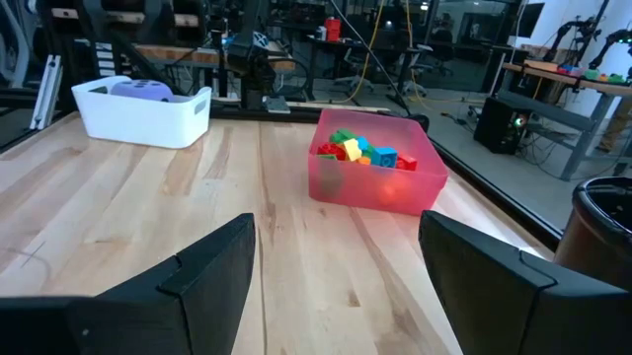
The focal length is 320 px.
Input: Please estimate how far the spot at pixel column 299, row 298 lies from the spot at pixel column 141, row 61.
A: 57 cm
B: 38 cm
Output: A
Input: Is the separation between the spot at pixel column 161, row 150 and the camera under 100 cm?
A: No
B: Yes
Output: B
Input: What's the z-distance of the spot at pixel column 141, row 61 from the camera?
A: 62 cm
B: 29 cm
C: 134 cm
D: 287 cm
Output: A
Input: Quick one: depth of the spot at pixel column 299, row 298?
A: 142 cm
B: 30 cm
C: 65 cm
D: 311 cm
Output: B
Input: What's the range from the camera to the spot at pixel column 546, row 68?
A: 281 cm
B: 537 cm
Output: A
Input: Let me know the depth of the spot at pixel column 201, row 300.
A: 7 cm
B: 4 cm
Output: A
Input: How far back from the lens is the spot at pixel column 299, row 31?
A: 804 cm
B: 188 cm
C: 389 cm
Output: C
